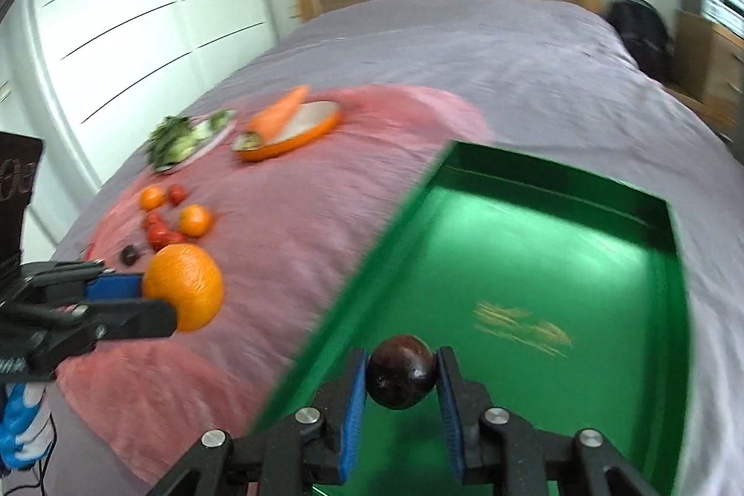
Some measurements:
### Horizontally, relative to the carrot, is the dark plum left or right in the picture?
Right.

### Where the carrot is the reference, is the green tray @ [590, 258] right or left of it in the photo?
Right.

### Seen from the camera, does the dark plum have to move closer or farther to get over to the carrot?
Farther.

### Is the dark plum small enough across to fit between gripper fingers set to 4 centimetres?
Yes.

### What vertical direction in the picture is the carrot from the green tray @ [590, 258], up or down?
Up.

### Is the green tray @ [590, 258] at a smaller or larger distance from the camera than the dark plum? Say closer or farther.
Farther.

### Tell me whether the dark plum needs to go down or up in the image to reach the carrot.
Up.

